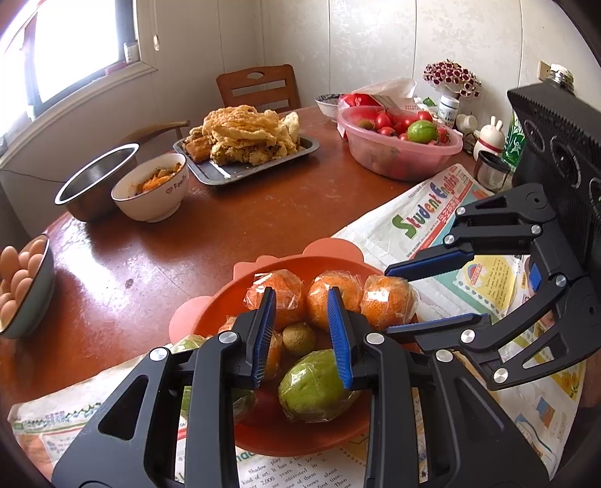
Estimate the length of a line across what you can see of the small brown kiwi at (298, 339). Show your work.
Actual size ≈ 2.3 cm
Edges: (283, 347), (315, 331)
Size in pixels = √((315 − 283)² + (347 − 331)²) = 36 px
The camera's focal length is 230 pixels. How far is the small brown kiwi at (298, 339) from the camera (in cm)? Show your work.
Distance from the camera = focal length × actual size ÷ size in pixels = 230 × 2.3 ÷ 36 = 14.7 cm
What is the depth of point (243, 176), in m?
0.296
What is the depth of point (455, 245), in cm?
12.2
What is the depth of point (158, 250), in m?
0.229
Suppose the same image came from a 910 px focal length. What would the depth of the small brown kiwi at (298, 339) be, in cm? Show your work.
Distance from the camera = focal length × actual size ÷ size in pixels = 910 × 2.3 ÷ 36 = 58.1 cm
